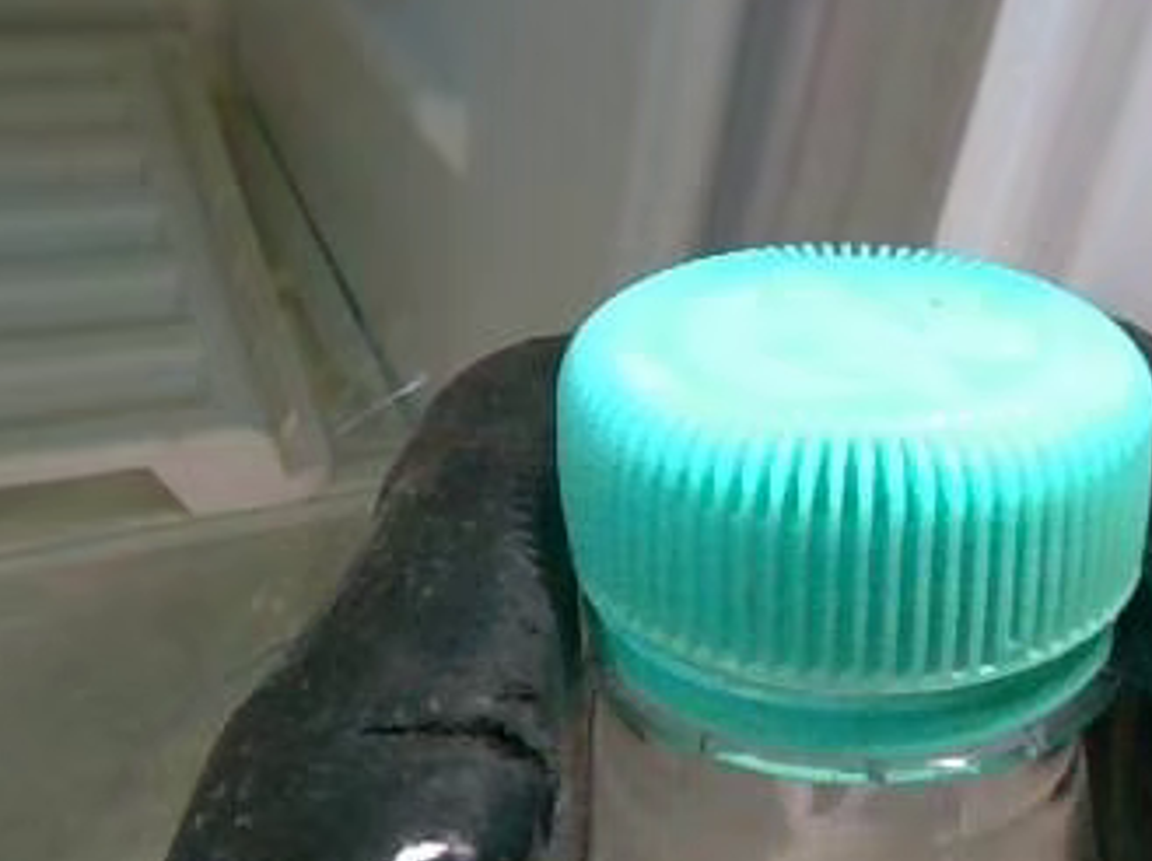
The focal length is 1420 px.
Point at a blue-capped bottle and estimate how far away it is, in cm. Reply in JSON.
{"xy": [859, 467], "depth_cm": 6.2}
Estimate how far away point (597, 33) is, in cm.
25.2
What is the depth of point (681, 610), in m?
0.065
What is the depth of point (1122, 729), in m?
0.070
